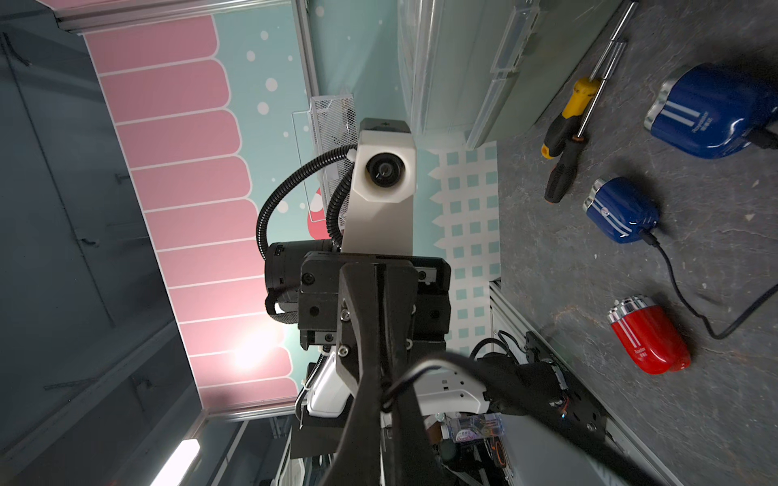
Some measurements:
The lateral move that lines the hand up with the red shaver located at 646,333 is 27 centimetres right.
Looking down the gripper's axis, the fingertips are behind the red shaver located at 646,333 by 15 centimetres.
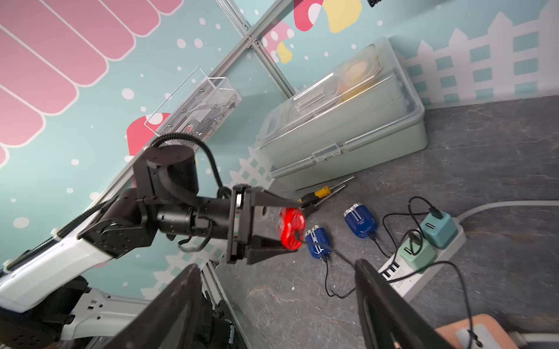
The lateral move that lines the hand up with the teal adapter located at 439,229 is 24 centimetres right.
Looking down the gripper's axis, the fingertips are behind the white power strip located at 408,287 by 14 centimetres.
